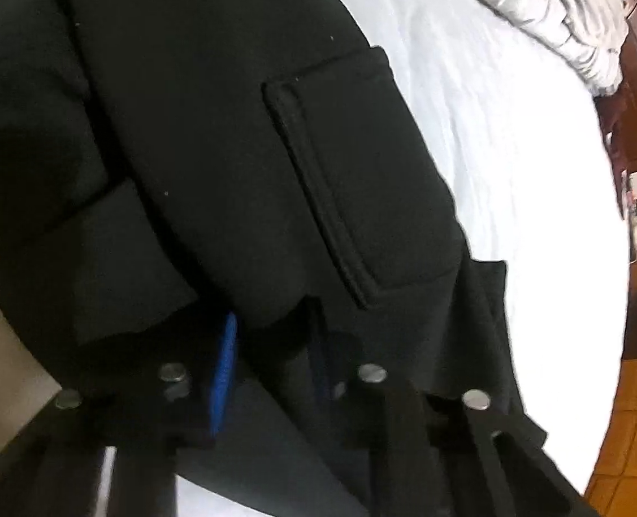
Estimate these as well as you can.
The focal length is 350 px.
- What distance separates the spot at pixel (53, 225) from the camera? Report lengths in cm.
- Close to 10.6 centimetres.
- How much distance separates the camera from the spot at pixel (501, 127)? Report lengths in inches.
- Depth: 14.6 inches.
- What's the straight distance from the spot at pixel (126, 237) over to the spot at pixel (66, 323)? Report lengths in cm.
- 4.5 centimetres
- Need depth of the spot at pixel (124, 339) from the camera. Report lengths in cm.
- About 12.1 centimetres from the camera.
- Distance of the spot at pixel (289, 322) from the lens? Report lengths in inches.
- Its depth is about 5.4 inches.
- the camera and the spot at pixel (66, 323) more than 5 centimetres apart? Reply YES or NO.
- YES
